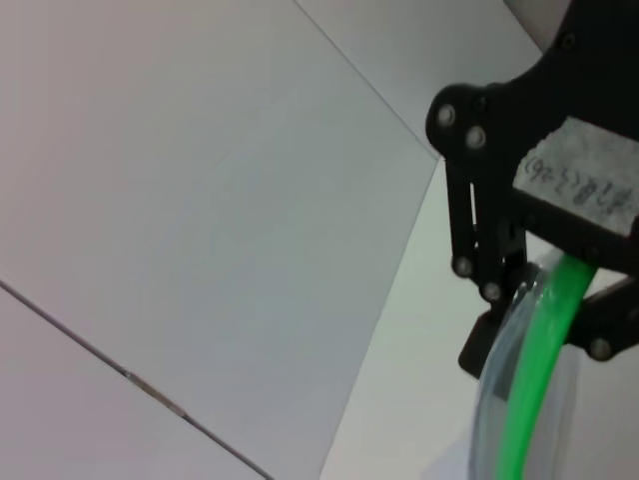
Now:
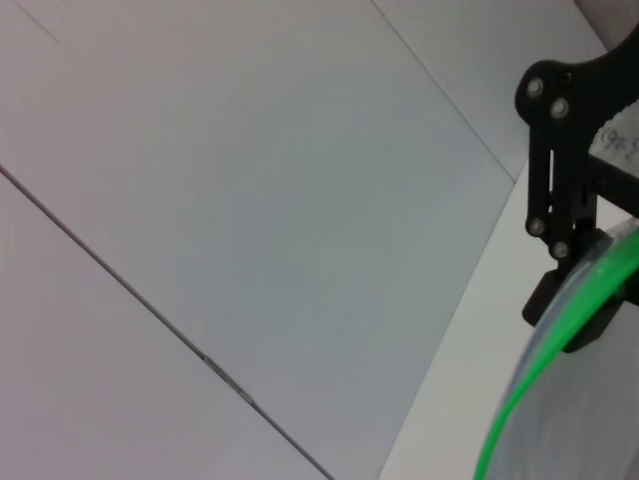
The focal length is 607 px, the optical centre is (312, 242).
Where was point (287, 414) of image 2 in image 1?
[222, 422]
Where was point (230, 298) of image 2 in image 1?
[150, 308]
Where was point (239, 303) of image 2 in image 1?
[161, 312]
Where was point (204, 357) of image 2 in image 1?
[126, 374]
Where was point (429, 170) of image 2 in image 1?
[352, 155]
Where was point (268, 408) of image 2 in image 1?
[201, 419]
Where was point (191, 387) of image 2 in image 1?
[114, 408]
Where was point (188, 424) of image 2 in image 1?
[114, 447]
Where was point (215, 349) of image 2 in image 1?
[138, 364]
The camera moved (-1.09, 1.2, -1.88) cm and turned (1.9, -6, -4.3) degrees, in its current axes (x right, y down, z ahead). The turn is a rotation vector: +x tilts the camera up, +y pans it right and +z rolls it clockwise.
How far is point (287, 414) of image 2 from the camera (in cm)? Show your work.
In image 1: (222, 422)
Lens distortion: small
Without the rotation = (222, 422) rotated by (-1.9, 6, 4.3) degrees = (272, 437)
Disparity in y = 437 − 414 = 23 px
Pixels from centre = 437 − 242 = 195 px
Depth = (focal length × move down − pixels from centre × move ahead) ÷ disparity = (607 × 1.2 − 195 × (-1.88)) ÷ 23 = (728.4 − (-366.6)) ÷ 23 = 1095 ÷ 23 = 47.6 cm
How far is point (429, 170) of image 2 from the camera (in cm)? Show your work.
In image 1: (352, 155)
Lens distortion: small
Without the rotation = (352, 155) rotated by (-1.9, 6, 4.3) degrees = (422, 180)
Disparity in y = 180 − 170 = 10 px
Pixels from centre = 180 − 242 = -62 px
Depth = (focal length × move down − pixels from centre × move ahead) ÷ disparity = (607 × 1.2 − (-62) × (-1.88)) ÷ 10 = (728.4 − 116.56) ÷ 10 = 611.84 ÷ 10 = 61.2 cm
